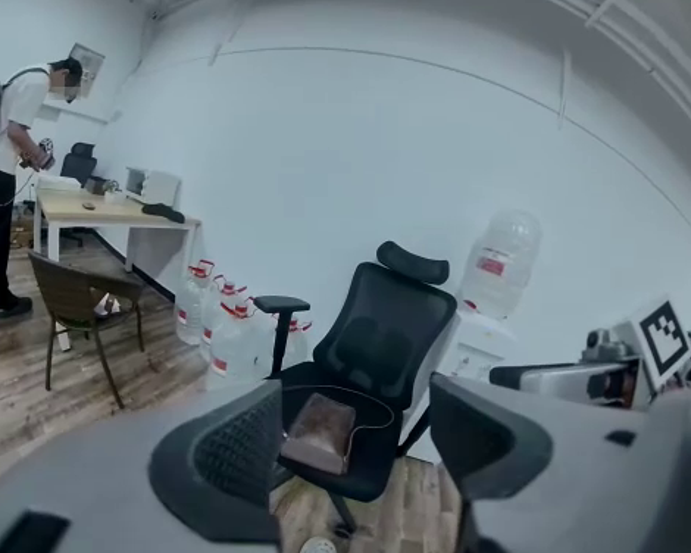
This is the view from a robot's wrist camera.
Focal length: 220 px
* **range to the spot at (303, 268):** 1.295 metres
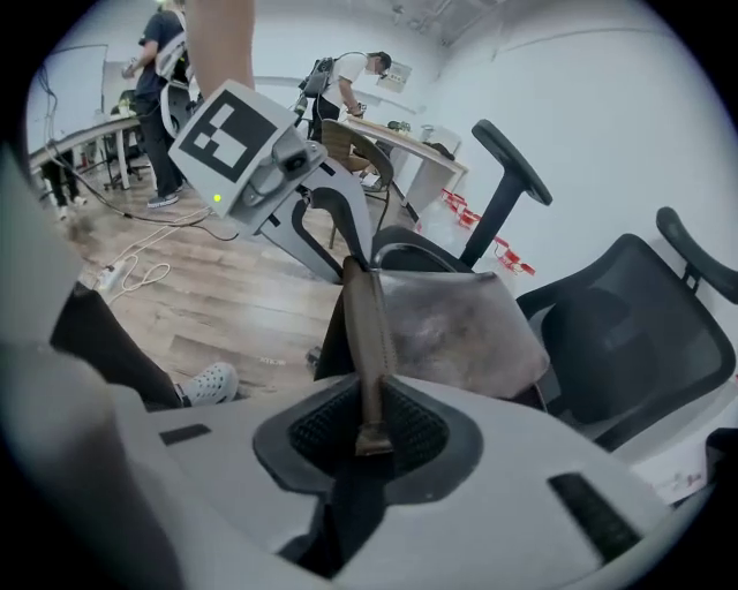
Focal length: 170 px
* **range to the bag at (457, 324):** 0.135 metres
